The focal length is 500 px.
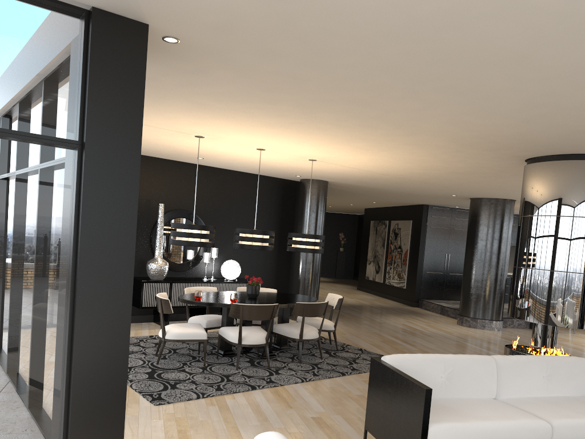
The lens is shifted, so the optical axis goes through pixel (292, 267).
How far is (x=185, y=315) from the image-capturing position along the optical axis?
29.0 ft

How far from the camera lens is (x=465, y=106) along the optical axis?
153 inches

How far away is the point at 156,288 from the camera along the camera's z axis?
784 centimetres

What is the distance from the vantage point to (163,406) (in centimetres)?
460

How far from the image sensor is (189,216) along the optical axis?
8.70m

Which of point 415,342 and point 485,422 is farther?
point 415,342

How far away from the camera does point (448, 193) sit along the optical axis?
1018 centimetres

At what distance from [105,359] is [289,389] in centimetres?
287

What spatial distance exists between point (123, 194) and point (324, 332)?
20.8ft

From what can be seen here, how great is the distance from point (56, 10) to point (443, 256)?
12.1 meters

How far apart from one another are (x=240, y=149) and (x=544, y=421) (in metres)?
4.89

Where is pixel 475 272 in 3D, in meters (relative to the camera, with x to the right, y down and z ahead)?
(3.84, 0.11, 10.61)

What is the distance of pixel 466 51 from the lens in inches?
111

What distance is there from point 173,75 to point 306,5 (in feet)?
5.23

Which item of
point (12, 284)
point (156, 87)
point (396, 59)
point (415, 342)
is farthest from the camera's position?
point (415, 342)

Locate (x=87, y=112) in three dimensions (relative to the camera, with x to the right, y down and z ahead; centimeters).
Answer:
(-108, -81, 264)

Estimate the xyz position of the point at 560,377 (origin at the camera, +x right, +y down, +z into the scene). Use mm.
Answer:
(2230, 912, 4193)

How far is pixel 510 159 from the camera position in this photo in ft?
19.5

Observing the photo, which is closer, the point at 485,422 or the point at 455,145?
the point at 485,422

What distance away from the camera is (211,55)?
320 cm

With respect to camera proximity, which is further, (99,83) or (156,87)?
(156,87)

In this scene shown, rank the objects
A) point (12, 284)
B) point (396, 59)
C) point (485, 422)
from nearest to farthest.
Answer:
1. point (12, 284)
2. point (396, 59)
3. point (485, 422)

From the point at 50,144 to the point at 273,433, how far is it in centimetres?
186
